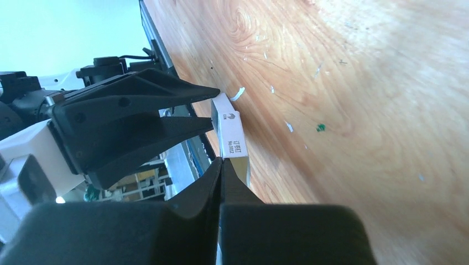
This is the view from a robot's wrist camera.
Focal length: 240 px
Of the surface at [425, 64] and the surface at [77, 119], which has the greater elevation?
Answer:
surface at [77, 119]
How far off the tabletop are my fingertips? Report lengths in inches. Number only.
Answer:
1.4
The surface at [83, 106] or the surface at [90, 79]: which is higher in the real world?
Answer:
surface at [90, 79]
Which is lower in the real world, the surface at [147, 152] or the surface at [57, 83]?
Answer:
surface at [147, 152]
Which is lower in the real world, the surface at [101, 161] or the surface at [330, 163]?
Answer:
surface at [330, 163]
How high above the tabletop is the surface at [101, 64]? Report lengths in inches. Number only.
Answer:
4.6
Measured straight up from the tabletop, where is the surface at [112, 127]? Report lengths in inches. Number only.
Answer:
3.9
